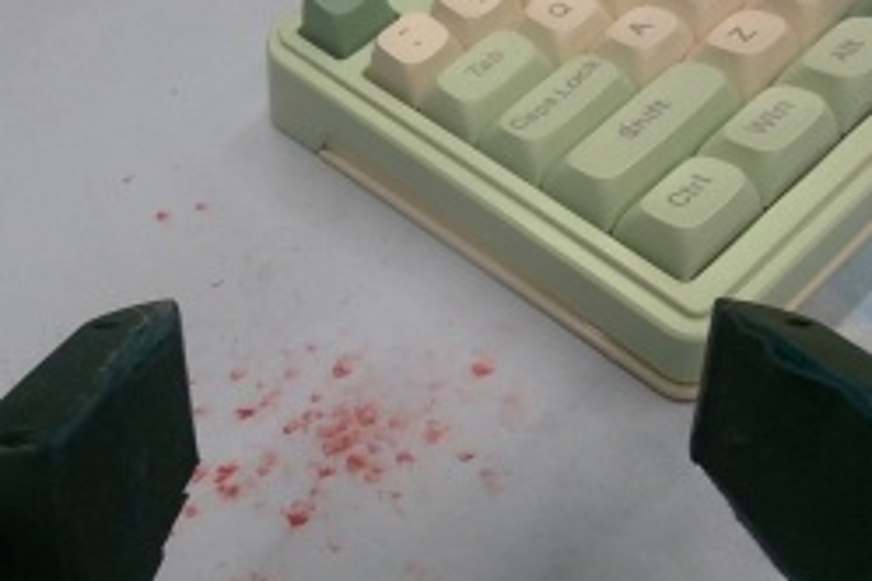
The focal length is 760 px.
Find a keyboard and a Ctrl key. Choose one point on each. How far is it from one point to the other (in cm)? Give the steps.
Keyboard: pixel (656, 141), depth ≈ 14.7 cm
Ctrl key: pixel (698, 211), depth ≈ 13.7 cm
Gap across the image ≈ 1.7 cm
Depth gap = 14.7 − 13.7 = 1.0 cm
Distance = √(gap across the image² + depth gap²) = √(1.7² + 1.0²) = 2.0 cm
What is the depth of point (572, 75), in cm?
16.1
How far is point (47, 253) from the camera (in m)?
0.221
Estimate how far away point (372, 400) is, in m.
0.168
